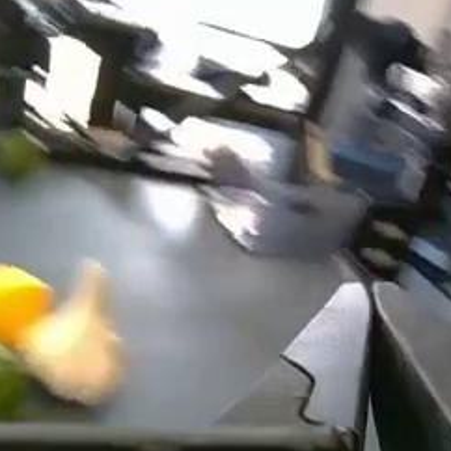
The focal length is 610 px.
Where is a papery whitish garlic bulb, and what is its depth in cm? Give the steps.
Pixel: (71, 347)
Opposite edges: (55, 312), (122, 366)
Apparent size = sqrt((122 - 55)**2 + (366 - 312)**2) = 86 px
Actual size ~ 5.0 cm
Depth = focal length * actual size / apparent size = 610 * 5.0 / 86 = 35.5 cm
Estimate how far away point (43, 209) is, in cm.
55.7
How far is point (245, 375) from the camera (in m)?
0.411
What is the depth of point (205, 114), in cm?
87.5
